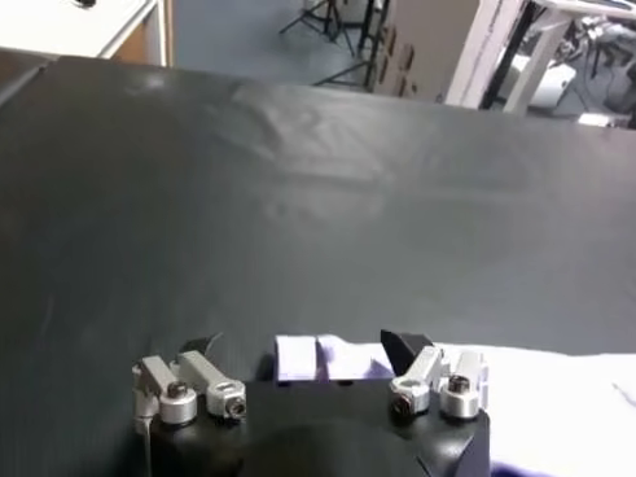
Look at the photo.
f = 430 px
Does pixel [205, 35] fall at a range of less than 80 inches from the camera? Nope.
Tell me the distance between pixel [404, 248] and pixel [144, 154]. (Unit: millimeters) 235 millimeters.
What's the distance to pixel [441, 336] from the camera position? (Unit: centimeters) 27.8 centimeters.
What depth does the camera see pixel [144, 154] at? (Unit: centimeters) 36.3 centimeters.
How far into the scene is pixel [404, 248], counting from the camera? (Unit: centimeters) 33.4 centimeters.
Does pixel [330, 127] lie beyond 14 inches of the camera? Yep.
